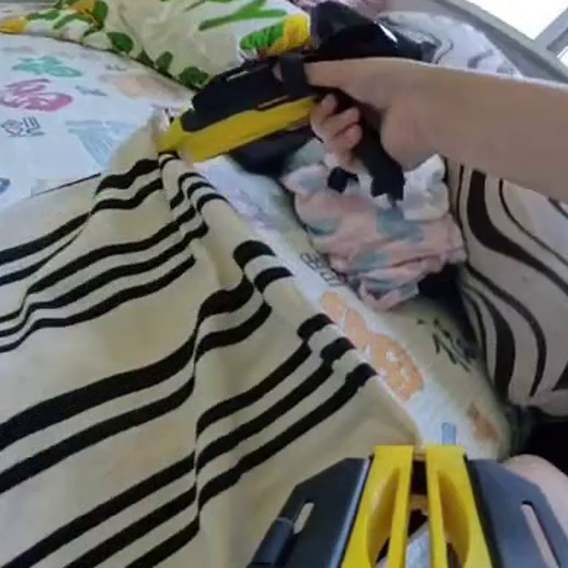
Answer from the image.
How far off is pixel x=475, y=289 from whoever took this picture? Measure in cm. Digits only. 55.1
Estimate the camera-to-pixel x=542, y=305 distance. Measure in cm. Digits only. 44.7
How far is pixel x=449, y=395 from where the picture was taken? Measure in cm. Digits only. 45.9
